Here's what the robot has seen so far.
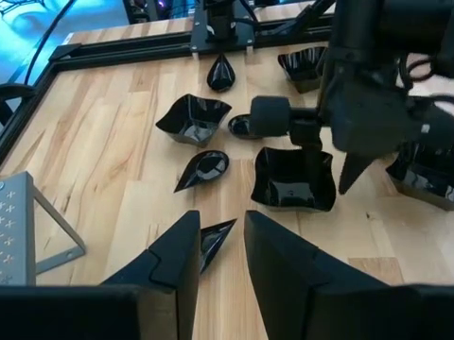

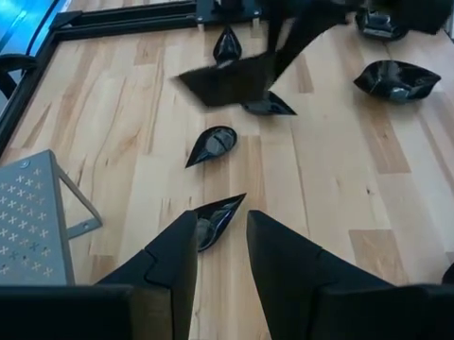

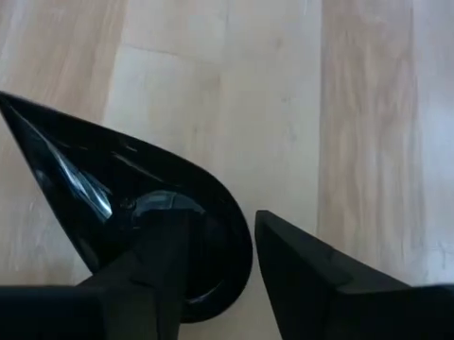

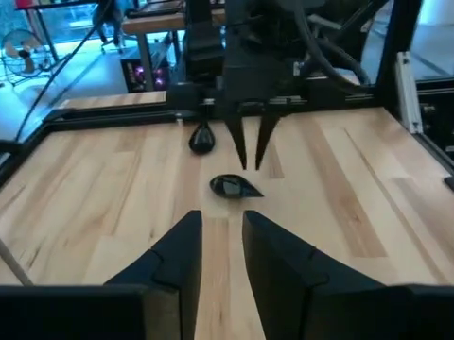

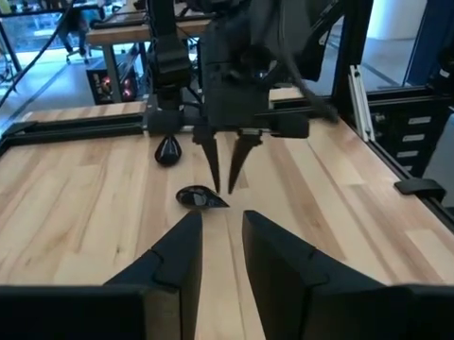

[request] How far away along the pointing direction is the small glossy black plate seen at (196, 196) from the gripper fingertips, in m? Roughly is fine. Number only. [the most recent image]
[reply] 0.32
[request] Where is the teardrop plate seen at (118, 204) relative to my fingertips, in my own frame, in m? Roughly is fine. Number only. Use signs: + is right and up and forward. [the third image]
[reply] (-0.03, +0.01, -0.01)
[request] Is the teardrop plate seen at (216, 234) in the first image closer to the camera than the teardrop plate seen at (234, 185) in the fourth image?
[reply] Yes.
